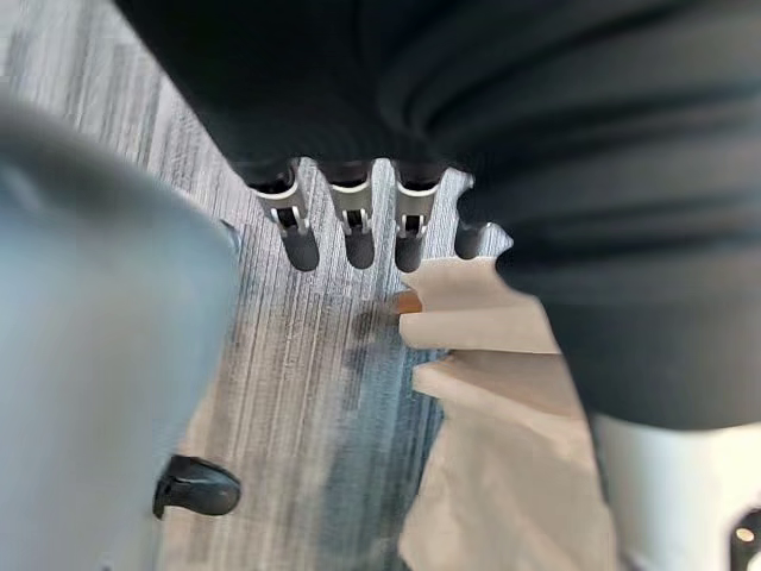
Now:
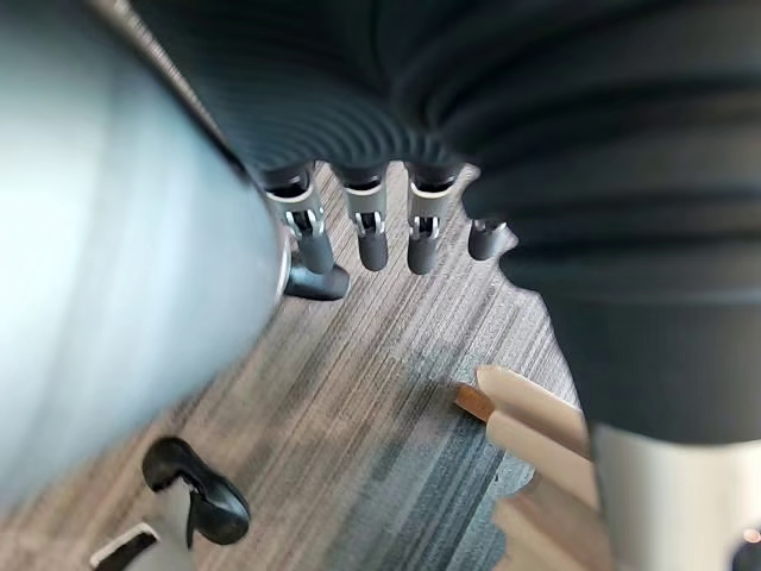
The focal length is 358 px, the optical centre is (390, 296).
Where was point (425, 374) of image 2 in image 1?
[356, 297]
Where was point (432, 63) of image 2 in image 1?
on the gripper
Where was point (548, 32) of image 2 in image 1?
on the gripper
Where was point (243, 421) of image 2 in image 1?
[197, 403]
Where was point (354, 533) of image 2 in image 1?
[348, 464]
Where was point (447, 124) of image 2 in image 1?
on the gripper
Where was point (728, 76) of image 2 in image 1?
on the gripper
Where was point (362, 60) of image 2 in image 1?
on the gripper
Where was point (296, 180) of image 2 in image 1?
on the gripper
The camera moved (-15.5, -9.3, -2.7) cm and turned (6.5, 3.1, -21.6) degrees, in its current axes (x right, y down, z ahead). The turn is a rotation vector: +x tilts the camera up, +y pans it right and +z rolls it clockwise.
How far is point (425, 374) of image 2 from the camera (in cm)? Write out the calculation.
In image 1: (356, 297)
Lens distortion: small
Corrected for the turn = (356, 297) rotated by (-6.5, -3.1, 21.6) degrees = (331, 321)
Disparity in x = 331 − 425 = -94 px
Pixels from centre = 331 − 390 = -59 px
Depth = (focal length × move right − pixels from centre × move ahead) ÷ disparity = (358 × (-15.5) − (-59) × (-2.7)) ÷ (-94) = (-5549 − 159.3) ÷ (-94) = -5708.3 ÷ (-94) = 60.7 cm
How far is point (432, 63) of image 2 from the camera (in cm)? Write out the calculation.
In image 1: it moves with the camera, so can't triangulate
Depth by eye ≈ 5.5 cm
